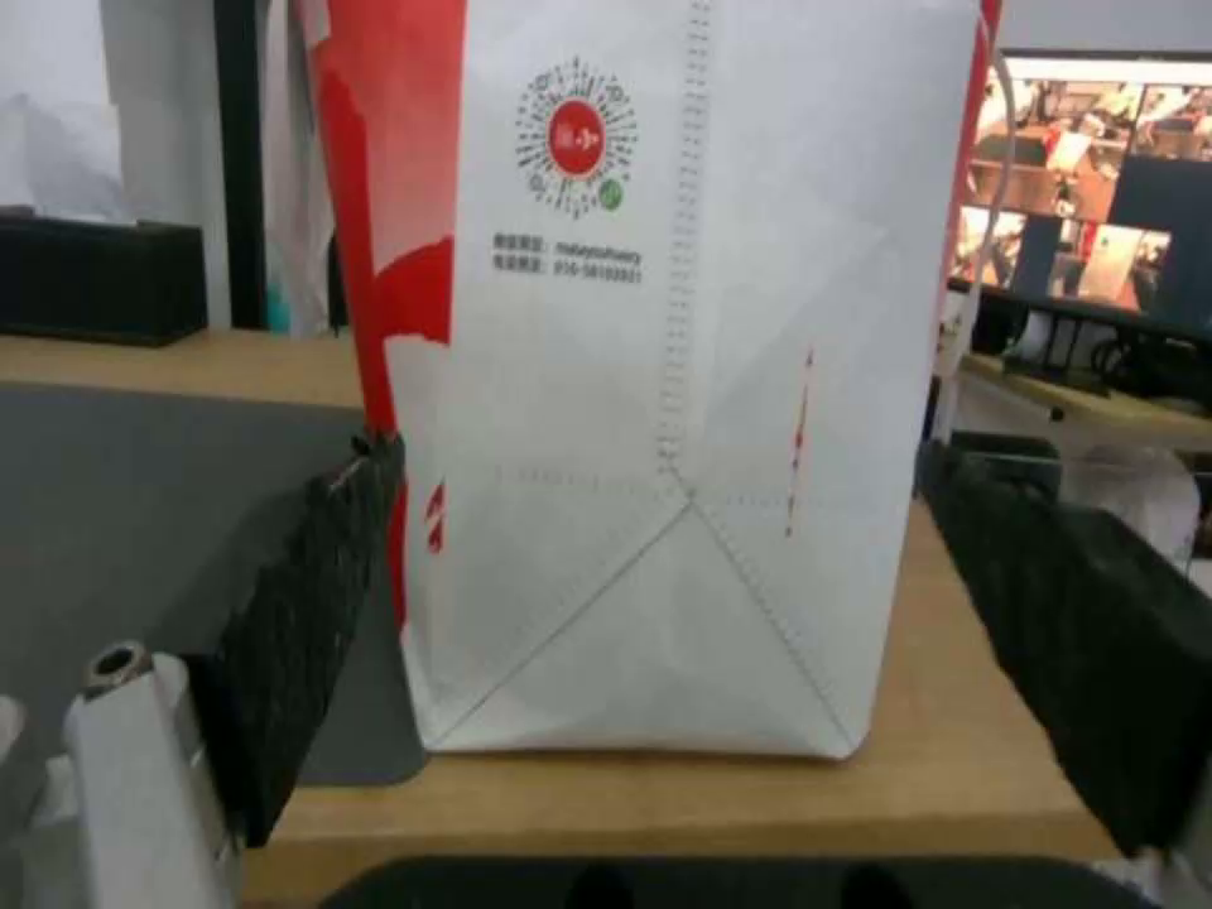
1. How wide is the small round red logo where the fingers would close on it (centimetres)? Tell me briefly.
The breadth of the small round red logo is about 2.1 centimetres.
